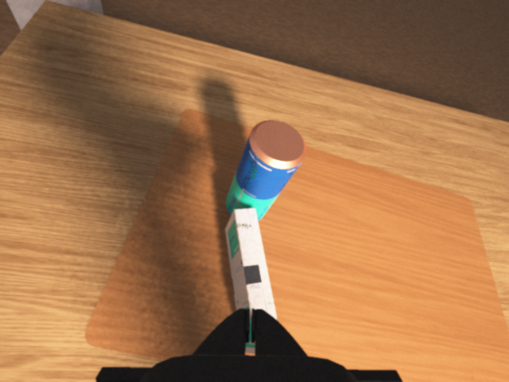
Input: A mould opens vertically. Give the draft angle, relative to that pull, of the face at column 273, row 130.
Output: 90 deg
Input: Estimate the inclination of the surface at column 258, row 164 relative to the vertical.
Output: 0 deg
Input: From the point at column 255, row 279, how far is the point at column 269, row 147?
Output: 12 centimeters
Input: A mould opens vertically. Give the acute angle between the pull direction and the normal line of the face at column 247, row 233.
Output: 0 deg
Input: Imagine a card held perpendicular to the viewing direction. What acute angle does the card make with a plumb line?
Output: 58 deg
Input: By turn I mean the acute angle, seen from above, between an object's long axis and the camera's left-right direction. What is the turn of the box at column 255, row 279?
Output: 79 deg
